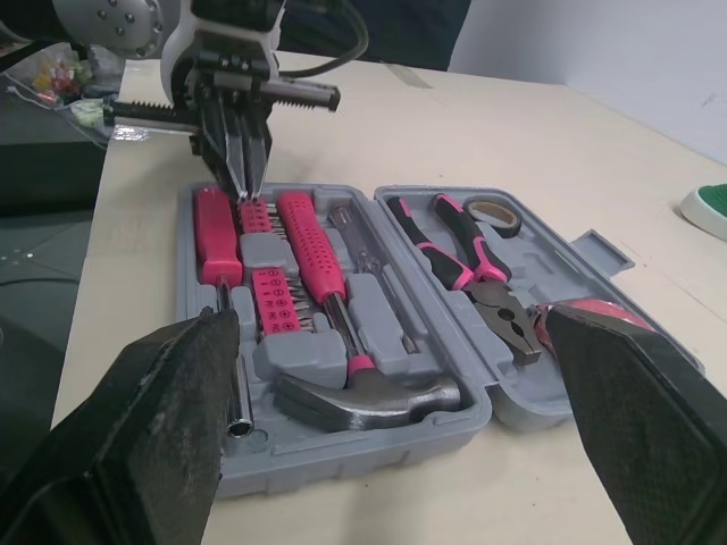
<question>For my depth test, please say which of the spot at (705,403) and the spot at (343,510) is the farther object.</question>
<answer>the spot at (343,510)</answer>
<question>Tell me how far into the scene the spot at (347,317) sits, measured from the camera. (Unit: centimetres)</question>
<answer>about 21.4 centimeters</answer>
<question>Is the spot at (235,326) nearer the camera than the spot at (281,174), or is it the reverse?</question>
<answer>the spot at (235,326)</answer>
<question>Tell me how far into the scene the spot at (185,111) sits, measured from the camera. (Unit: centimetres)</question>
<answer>about 24.3 centimeters</answer>
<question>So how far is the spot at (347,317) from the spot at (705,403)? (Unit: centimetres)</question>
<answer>about 16.3 centimeters</answer>
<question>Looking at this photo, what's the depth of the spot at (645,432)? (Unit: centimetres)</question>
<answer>about 6.6 centimeters</answer>
